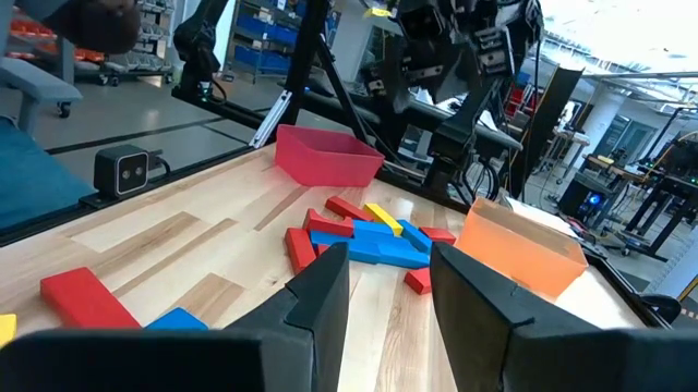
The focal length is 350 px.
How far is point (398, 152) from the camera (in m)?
1.134
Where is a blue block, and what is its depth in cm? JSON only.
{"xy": [178, 320], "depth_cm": 24.6}
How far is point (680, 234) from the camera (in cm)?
362.8
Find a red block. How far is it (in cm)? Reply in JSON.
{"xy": [338, 205], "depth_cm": 53.9}
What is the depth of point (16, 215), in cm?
59.0
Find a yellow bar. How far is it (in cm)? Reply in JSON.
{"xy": [382, 217], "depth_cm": 55.4}
